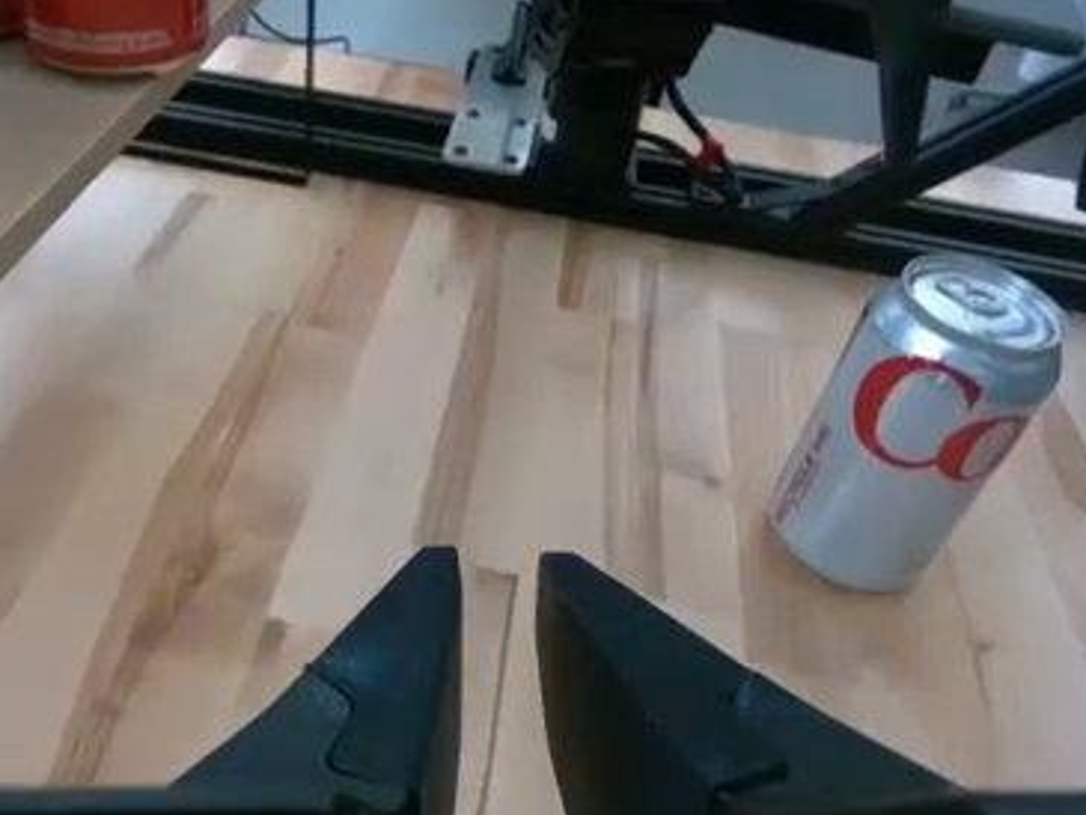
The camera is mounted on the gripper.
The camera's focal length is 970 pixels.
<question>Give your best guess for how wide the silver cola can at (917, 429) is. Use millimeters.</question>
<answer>I'd estimate 64 mm.</answer>
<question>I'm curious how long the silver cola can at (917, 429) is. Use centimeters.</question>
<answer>Around 13.2 cm long.</answer>
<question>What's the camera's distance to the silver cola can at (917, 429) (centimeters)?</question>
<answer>I'd say 33.0 cm.</answer>
